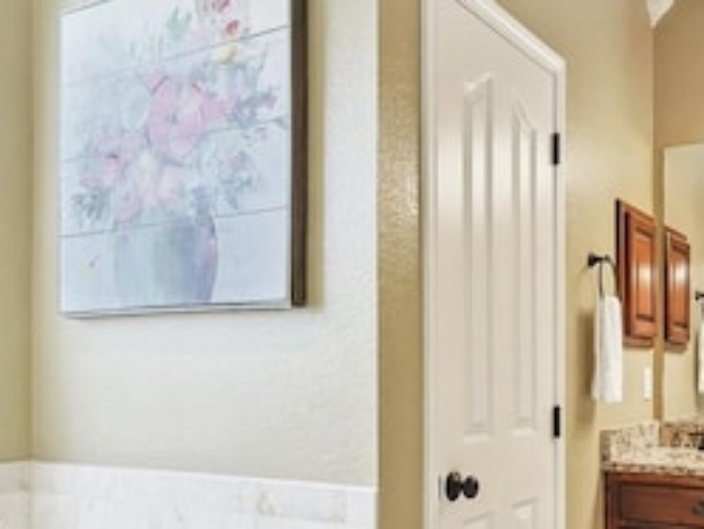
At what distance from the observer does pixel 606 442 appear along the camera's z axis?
2.74 meters

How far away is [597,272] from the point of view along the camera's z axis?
8.88 ft

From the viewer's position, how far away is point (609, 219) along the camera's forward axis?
283cm

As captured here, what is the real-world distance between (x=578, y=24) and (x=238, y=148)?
1.32 m

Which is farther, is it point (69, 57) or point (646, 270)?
point (646, 270)

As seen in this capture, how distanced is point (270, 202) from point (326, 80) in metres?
0.29

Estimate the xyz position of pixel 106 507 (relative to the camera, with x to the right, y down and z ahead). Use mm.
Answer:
(-611, 630, 2269)

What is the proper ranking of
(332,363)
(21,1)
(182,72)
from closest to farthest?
1. (332,363)
2. (182,72)
3. (21,1)

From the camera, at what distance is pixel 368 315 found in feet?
5.88

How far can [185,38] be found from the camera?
85.6 inches

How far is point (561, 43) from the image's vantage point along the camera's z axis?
103 inches

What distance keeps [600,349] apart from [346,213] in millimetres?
1107

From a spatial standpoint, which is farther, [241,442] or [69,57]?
[69,57]

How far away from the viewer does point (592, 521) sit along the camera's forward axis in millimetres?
2637

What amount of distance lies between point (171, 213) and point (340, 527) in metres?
0.85

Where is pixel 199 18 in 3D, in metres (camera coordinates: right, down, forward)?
(-0.33, -0.56, 2.14)

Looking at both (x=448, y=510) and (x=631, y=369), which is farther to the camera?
(x=631, y=369)

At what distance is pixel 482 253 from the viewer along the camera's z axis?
7.02 ft

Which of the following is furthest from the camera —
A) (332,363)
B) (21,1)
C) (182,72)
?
(21,1)

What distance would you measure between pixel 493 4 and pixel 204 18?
71 centimetres

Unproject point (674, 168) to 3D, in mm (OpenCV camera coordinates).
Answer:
(1265, -379, 3199)

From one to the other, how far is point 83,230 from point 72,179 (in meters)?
0.14

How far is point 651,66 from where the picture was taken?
129 inches
